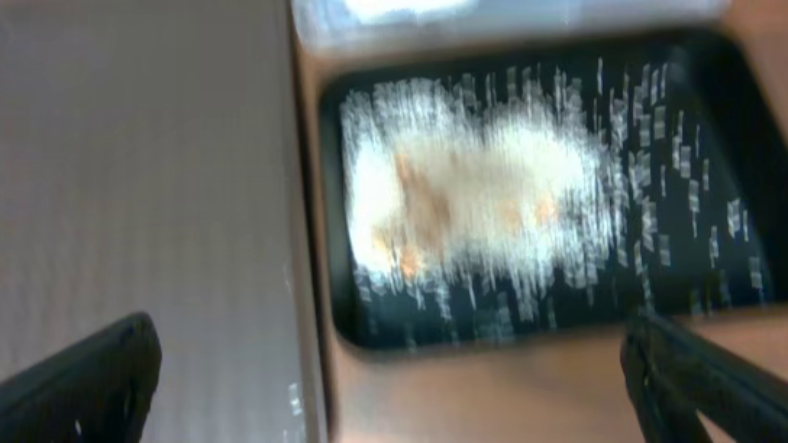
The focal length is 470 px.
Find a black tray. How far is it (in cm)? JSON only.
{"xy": [785, 267], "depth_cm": 27.6}
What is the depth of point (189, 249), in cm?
31.0
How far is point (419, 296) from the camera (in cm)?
28.9
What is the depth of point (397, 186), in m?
0.311
